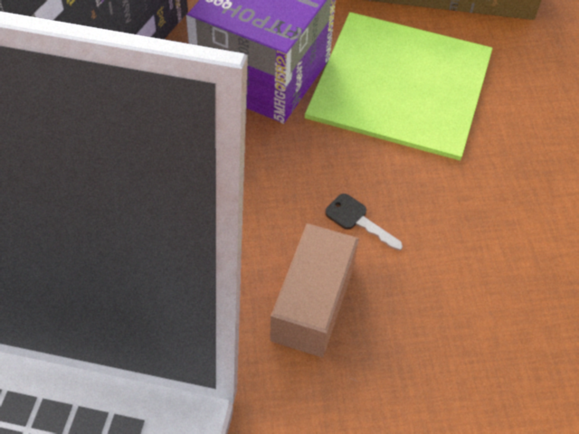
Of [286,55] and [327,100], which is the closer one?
[286,55]

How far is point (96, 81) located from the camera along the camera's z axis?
30.0cm

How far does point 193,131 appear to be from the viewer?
0.308 metres

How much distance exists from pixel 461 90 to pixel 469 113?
21 mm

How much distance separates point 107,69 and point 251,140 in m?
0.259

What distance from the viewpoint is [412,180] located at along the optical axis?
1.759 feet

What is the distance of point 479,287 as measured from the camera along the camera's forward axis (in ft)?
1.616

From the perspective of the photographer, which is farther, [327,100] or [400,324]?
[327,100]

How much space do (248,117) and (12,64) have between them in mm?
270

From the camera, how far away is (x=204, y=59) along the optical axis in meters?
0.285

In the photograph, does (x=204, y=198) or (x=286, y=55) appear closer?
(x=204, y=198)

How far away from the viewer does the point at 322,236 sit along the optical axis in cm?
47.1

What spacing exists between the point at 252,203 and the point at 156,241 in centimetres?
17.0

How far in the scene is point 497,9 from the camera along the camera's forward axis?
621 millimetres

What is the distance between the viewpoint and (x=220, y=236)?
1.136 ft

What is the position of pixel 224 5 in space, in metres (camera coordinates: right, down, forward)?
(-0.040, -0.132, 0.529)

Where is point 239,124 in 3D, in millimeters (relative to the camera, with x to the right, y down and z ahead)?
(-18, -33, 301)

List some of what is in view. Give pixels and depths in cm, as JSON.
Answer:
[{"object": "key", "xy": [355, 216], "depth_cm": 51.5}, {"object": "block", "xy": [313, 290], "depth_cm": 45.1}]
